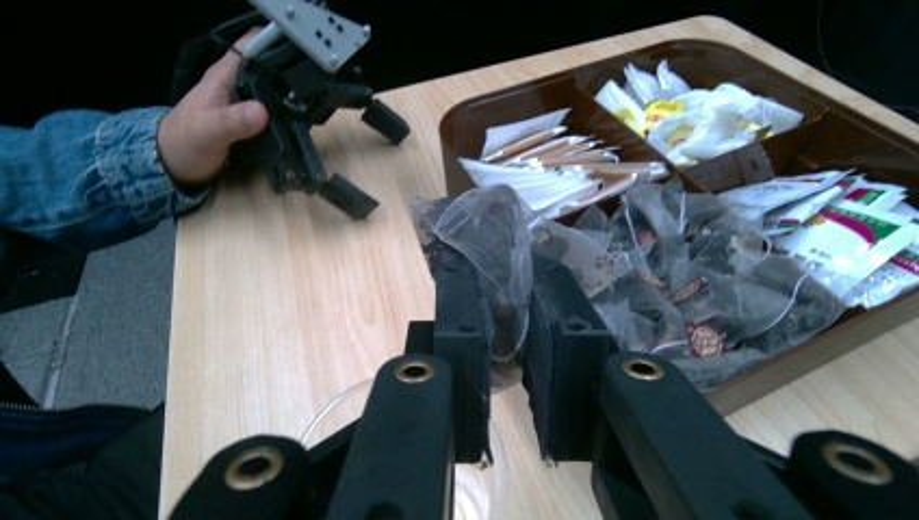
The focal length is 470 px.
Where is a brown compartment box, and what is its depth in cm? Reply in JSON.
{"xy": [837, 141], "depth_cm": 32.0}
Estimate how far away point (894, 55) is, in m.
1.195
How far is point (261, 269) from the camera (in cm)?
33.5
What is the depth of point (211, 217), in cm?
37.5
